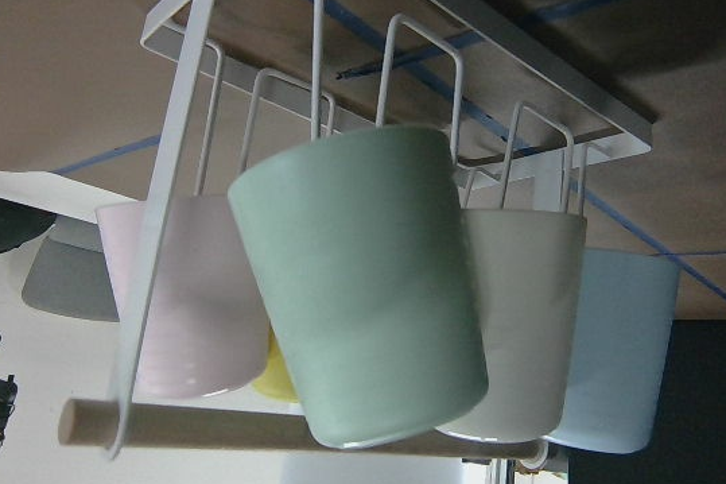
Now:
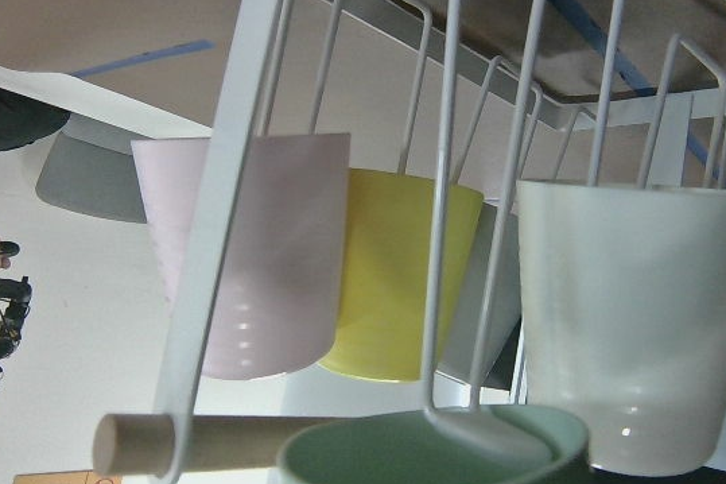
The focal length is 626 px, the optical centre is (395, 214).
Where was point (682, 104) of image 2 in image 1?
[555, 159]
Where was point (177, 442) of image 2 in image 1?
[120, 421]
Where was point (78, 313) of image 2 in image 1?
hidden
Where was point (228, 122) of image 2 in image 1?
[158, 181]
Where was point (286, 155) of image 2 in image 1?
[211, 211]
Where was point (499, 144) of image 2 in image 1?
hidden
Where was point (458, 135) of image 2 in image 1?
hidden
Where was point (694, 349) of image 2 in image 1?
[519, 330]
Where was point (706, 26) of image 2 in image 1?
[548, 93]
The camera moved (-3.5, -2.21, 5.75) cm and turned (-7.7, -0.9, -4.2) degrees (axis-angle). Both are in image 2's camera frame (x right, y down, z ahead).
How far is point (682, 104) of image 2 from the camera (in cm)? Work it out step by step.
Match in image 1: (555, 159)
Lens distortion: small
With the camera's turn undone = (555, 159) rotated by (7.7, 0.9, 4.2) degrees = (576, 85)
Shift in x = 576 - 682 = -106 px
Pixels from centre = 576 - 395 = 181 px
Depth = (focal length * move right - pixels from centre * move ahead) / shift = (626 * (-3.5) - 181 * 5.75) / (-106) = (-2191 - 1040.75) / (-106) = -3231.75 / (-106) = 30.5 cm
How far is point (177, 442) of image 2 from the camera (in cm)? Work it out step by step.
Match in image 1: (120, 421)
Lens distortion: small
With the camera's turn undone = (120, 421) rotated by (7.7, 0.9, 4.2) degrees = (129, 311)
Shift in y = 311 - 442 = -131 px
Pixels from centre = 311 - 214 = 97 px
Depth = (focal length * move down - pixels from centre * move ahead) / shift = (626 * (-2.21) - 97 * 5.75) / (-131) = (-1383.46 - 557.75) / (-131) = -1941.21 / (-131) = 14.8 cm
